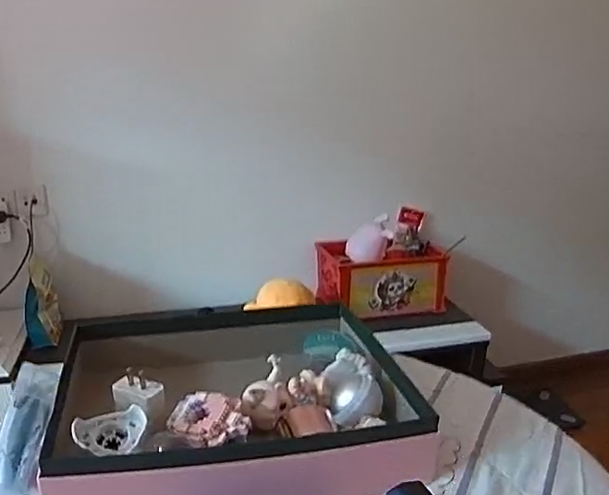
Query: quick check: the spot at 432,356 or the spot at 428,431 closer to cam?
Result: the spot at 428,431
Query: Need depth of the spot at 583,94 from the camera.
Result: about 1.78m
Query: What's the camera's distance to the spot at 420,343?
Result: about 1.36m
